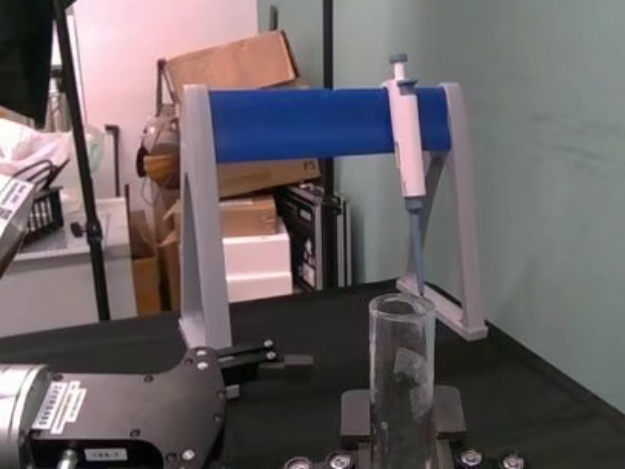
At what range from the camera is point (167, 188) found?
7.063 feet

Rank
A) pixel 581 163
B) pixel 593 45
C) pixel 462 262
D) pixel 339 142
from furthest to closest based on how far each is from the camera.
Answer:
pixel 581 163
pixel 593 45
pixel 462 262
pixel 339 142

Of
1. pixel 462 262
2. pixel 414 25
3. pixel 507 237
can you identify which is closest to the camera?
pixel 462 262

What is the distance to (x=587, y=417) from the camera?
1.700 ft

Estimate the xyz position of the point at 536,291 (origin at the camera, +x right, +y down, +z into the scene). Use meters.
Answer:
(0.396, 0.101, 1.050)

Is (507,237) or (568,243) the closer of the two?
(568,243)

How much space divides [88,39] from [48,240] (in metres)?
1.500

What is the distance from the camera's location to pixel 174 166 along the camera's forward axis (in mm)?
2113

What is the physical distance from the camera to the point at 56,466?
0.339 m

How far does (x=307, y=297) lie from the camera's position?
79.4 centimetres

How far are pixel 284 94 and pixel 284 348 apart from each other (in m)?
0.270

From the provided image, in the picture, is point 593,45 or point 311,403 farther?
point 593,45

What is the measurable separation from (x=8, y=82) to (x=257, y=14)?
1673mm

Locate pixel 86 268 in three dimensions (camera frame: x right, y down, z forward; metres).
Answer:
(-0.431, 0.063, 1.212)

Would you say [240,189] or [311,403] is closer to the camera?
[311,403]

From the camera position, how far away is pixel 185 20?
2.529 m

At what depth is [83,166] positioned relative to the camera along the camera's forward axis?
110.4 cm

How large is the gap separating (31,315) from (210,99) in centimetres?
84.0

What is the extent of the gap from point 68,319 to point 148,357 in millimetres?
662

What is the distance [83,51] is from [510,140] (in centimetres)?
197.5

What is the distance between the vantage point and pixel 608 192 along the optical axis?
85.3 cm

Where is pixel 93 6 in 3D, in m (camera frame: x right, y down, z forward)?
(-0.869, -0.907, 2.424)

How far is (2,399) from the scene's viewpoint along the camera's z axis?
326 millimetres
